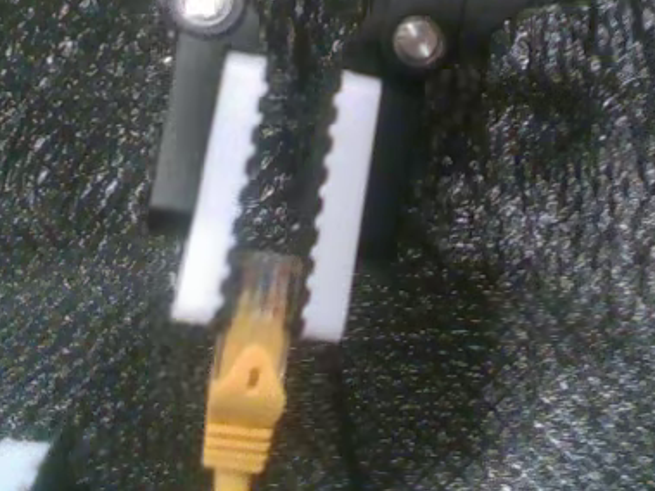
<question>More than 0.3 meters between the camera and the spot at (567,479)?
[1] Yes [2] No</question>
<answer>1</answer>
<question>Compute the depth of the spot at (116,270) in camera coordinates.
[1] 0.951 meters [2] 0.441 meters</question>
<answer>2</answer>
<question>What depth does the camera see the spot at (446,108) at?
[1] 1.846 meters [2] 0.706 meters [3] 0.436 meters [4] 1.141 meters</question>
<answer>3</answer>
